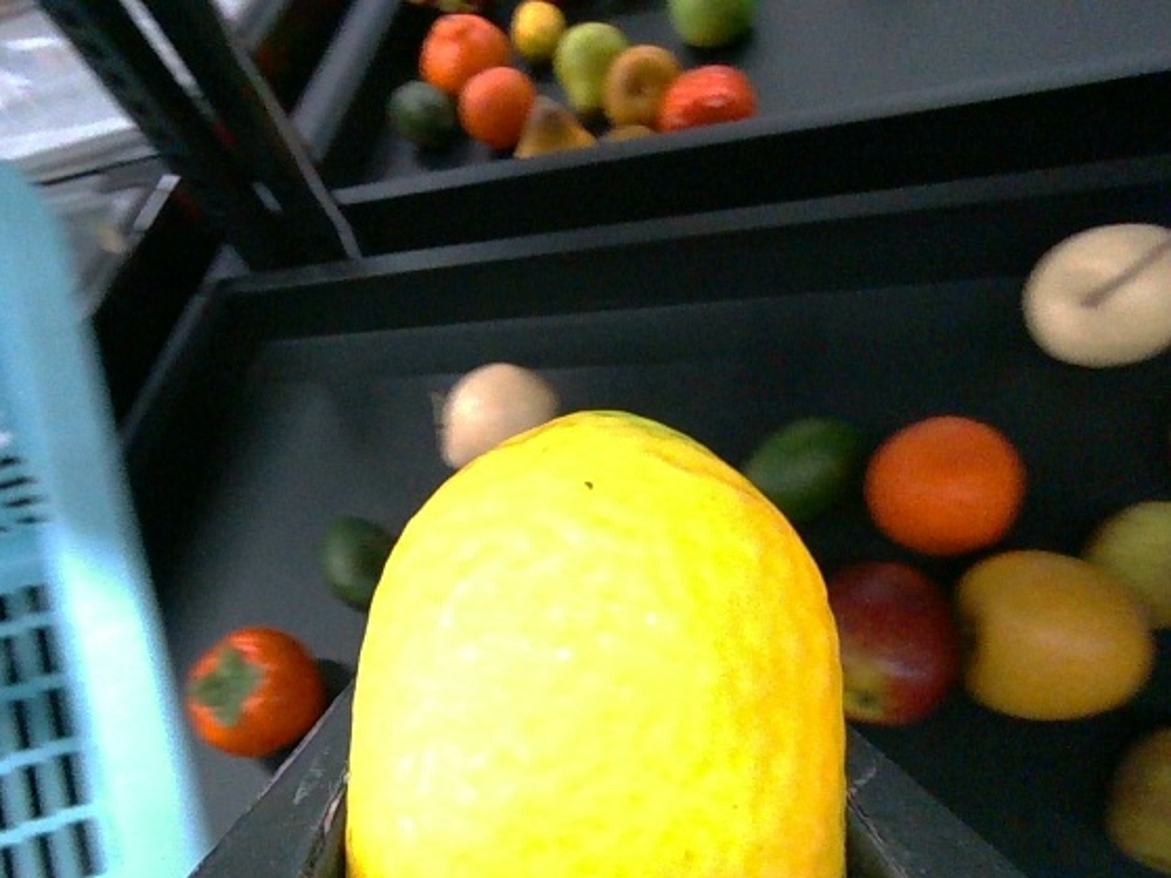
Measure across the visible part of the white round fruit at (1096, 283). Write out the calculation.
True size ≈ 8.2 cm
Endpoints: (1096, 229), (1096, 365)
Size in the image = 365 - 229 = 136 px
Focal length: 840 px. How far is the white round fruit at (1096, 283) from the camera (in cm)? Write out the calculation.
Distance from the camera = focal length × true size / size in the image = 840 × 8.2 / 136 = 50.6 cm
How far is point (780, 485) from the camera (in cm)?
52.1
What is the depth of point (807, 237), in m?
0.61
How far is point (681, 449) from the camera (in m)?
0.08
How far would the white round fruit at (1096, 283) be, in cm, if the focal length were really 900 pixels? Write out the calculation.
Distance from the camera = focal length × true size / size in the image = 900 × 8.2 / 136 = 54.3 cm
